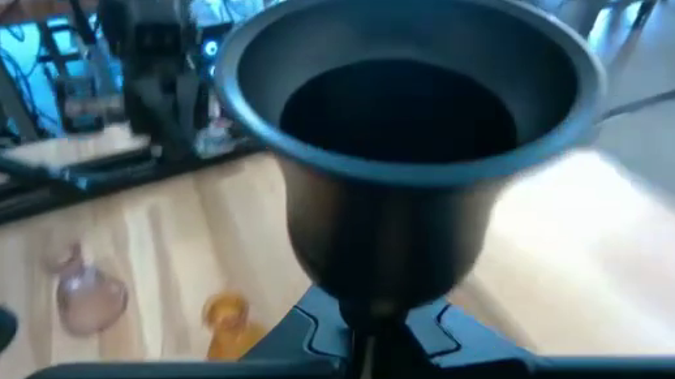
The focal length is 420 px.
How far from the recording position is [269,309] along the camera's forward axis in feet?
1.478

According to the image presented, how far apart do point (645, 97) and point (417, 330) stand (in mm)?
3003

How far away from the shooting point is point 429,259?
6.2cm

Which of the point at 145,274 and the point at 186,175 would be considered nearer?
the point at 145,274

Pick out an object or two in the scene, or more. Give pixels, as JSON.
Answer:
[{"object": "black metal candle stick holder", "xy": [413, 116]}, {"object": "cup", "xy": [361, 313]}]

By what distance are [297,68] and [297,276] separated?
423 mm

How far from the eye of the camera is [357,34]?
80mm

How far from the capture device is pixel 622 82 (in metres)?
2.586

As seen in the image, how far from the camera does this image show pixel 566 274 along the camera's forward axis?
18.75 inches

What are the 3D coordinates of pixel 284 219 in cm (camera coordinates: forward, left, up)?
(55.1, 6.9, -3.9)

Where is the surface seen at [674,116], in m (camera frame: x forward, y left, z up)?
(2.294, -1.801, 0.389)

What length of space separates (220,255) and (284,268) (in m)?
0.082

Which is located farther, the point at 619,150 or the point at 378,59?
the point at 619,150

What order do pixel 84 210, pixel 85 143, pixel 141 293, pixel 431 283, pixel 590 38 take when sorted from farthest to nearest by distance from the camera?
1. pixel 590 38
2. pixel 85 143
3. pixel 84 210
4. pixel 141 293
5. pixel 431 283

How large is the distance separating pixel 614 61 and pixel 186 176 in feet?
10.097

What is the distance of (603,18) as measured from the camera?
330.0 cm

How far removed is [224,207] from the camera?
0.569m

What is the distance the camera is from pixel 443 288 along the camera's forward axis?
0.069m
